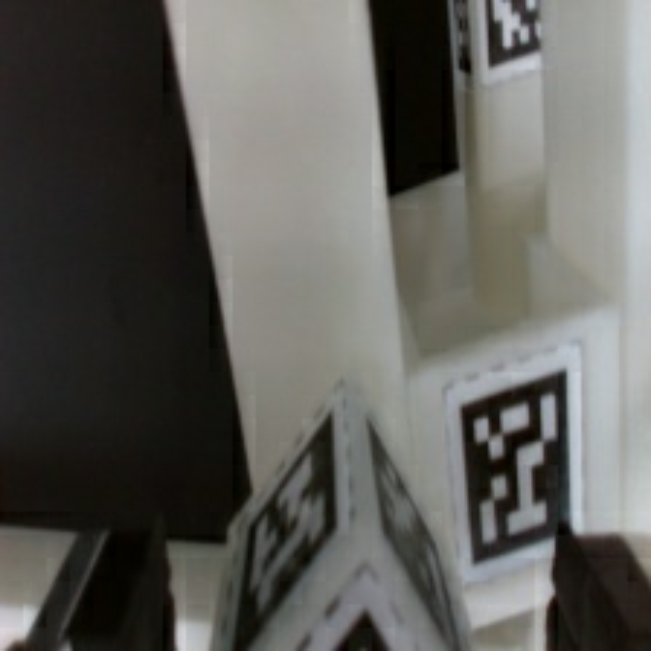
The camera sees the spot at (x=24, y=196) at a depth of 17.4 cm.
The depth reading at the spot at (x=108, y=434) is 19.1 cm.
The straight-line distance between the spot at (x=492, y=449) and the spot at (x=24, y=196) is 17.5 cm.
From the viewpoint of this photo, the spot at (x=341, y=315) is 8.1 cm away.
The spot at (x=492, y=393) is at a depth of 8.5 cm.
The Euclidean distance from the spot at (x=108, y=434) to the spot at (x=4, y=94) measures 8.2 cm.
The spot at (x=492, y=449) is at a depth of 8.7 cm.
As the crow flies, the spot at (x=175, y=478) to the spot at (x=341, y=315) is 13.8 cm.
